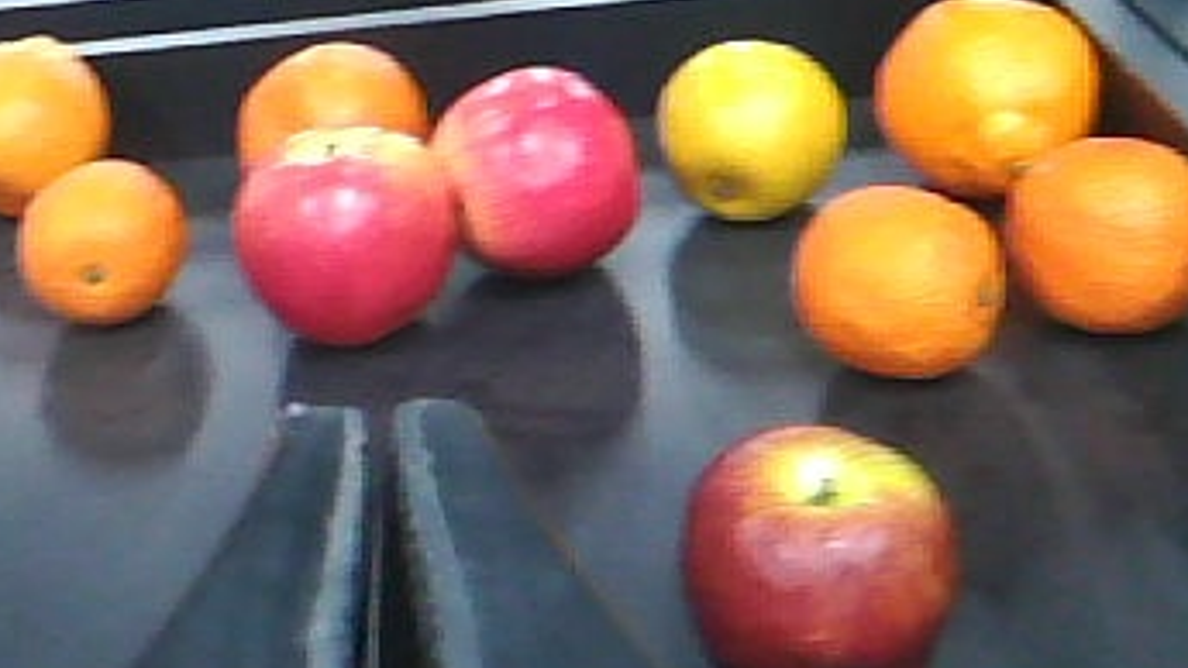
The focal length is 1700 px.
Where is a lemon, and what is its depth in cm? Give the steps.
Location: (752, 118)
Opposite edges: (659, 130), (845, 130)
Apparent size = 845 - 659 = 186 px
True size ≈ 8.4 cm
Depth = focal length * true size / apparent size = 1700 * 8.4 / 186 = 76.8 cm
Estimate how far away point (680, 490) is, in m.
0.612
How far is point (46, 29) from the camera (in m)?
1.073
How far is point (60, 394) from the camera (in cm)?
74.2
